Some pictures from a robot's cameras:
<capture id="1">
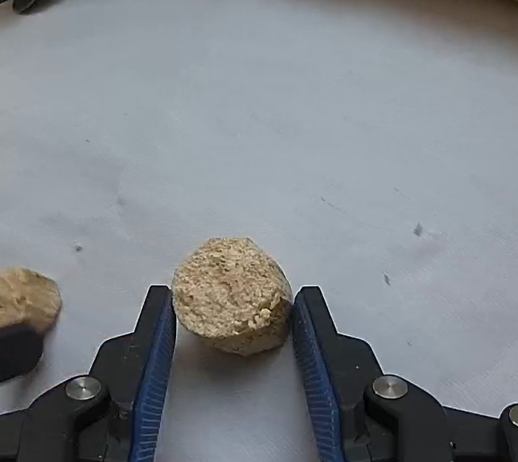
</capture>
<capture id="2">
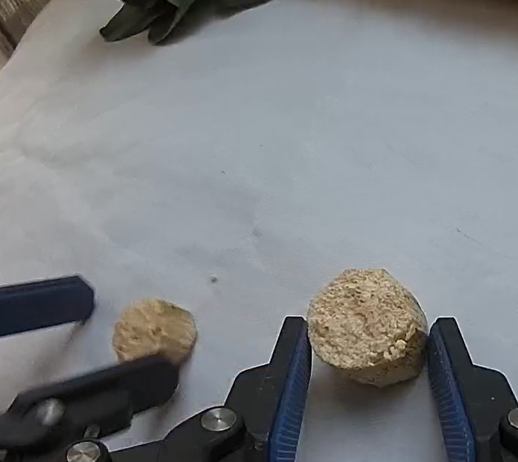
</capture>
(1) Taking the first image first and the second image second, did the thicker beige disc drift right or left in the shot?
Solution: right
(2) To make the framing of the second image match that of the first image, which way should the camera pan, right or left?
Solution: right
